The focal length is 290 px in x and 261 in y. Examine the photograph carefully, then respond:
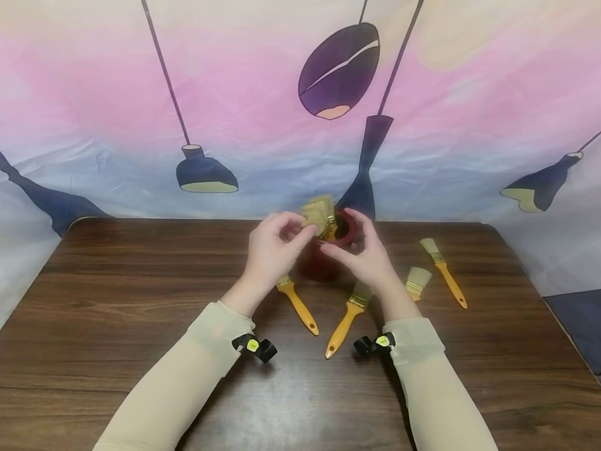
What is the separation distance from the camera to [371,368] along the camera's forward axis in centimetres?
49.1

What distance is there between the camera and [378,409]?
0.446 meters

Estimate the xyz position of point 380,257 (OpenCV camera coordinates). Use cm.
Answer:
(12.9, 5.7, 49.2)

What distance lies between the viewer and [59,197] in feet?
1.938

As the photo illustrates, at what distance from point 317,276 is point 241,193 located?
9.55 inches

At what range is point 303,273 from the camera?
1.980 feet

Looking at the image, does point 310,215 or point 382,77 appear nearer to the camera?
point 382,77

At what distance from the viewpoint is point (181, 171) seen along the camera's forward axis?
1.687 feet

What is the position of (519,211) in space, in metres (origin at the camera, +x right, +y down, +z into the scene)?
(0.430, -0.031, 0.616)

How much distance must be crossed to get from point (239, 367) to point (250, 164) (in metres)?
0.378

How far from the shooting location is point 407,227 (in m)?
0.786

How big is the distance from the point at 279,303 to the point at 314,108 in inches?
14.79

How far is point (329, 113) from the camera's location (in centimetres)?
43.0

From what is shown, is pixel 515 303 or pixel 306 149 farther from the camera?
pixel 515 303

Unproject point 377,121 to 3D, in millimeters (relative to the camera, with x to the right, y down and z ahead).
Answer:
(116, -176, 459)

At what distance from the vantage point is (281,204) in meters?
0.619

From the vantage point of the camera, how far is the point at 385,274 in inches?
18.85

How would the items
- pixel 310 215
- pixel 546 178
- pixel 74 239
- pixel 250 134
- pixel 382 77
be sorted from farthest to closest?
pixel 74 239 > pixel 546 178 > pixel 310 215 > pixel 250 134 > pixel 382 77

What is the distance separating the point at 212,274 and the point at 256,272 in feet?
0.712

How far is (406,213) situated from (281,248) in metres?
0.371

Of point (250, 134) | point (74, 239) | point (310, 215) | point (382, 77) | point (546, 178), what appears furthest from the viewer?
point (74, 239)

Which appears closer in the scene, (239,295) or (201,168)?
(239,295)

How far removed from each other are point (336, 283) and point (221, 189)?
0.310 m
